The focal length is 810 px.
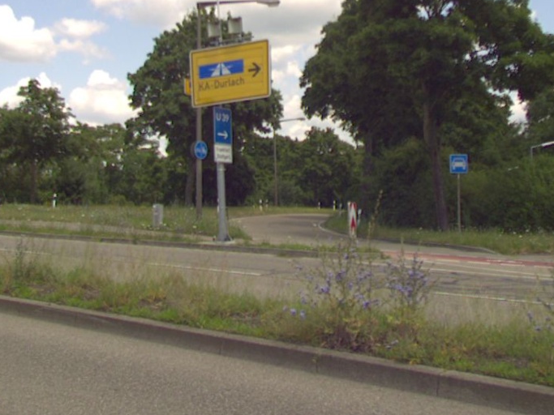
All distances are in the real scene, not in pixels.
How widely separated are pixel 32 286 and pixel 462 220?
25.1 m

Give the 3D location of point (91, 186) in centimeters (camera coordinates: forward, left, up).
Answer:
(7652, 1771, 201)

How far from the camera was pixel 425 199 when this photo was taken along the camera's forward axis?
116 ft

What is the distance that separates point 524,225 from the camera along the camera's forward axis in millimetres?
30597

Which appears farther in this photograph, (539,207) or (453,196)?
(453,196)

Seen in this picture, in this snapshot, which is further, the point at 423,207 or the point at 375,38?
the point at 423,207

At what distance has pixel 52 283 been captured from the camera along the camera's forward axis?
939 centimetres

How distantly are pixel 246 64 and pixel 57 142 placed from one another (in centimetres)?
4667

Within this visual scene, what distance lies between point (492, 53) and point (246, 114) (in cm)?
2667

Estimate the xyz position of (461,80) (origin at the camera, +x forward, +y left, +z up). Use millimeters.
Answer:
(28883, -6547, 4417)

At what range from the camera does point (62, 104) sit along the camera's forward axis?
209 ft

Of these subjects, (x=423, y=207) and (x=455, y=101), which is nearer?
(x=455, y=101)

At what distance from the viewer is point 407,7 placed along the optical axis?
92.2 feet

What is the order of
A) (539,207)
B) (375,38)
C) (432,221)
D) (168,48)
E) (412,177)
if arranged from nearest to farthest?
(375,38) < (539,207) < (432,221) < (412,177) < (168,48)

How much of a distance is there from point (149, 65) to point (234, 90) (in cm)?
3757

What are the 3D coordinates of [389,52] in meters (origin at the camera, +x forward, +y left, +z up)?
(27.02, -3.77, 5.07)

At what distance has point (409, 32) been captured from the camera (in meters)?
26.7

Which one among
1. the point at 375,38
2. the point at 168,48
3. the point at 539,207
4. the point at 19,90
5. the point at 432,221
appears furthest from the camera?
the point at 19,90

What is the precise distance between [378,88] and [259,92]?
1628cm

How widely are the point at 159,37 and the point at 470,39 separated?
118 ft

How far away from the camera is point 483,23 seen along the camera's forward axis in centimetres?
2884

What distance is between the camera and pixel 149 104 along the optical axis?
56249 mm

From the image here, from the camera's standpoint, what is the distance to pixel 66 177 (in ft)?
218
